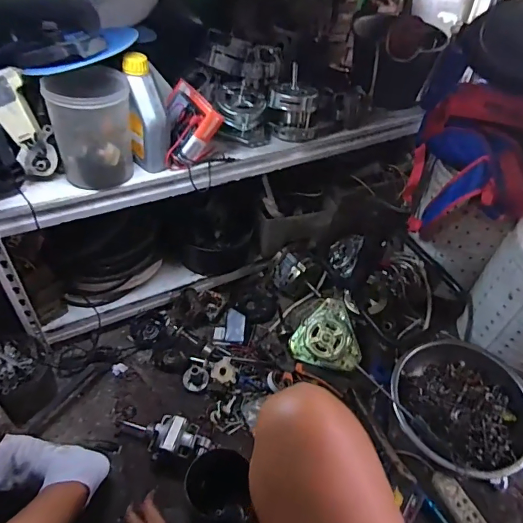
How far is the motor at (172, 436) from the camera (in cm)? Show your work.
Edge pixels: (118, 422), (214, 446)
True size ≈ 20.0 cm
Size in the image = sqrt((214 - 118)^2 + (446 - 422)^2) = 99 px
Focal length ≈ 430 px
Distance = focal length * true size / size in the image = 430 * 20.0 / 99 = 86.9 cm
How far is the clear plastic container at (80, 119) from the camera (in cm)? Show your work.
Edge pixels: (86, 67), (86, 189)
True size ≈ 22.7 cm
Size in the image = 189 - 67 = 122 px
Distance = focal length * true size / size in the image = 430 * 22.7 / 122 = 80.0 cm
